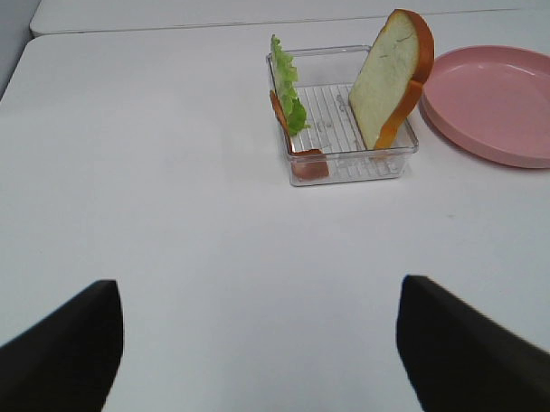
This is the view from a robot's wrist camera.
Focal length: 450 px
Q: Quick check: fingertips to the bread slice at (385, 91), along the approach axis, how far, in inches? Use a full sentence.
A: The remaining forward travel before the fingers are even with the bread slice at (385, 91) is 15 inches.
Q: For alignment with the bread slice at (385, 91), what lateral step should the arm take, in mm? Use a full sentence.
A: Centering the tool tip on the bread slice at (385, 91) calls for a sideways translation of 139 millimeters to the right.
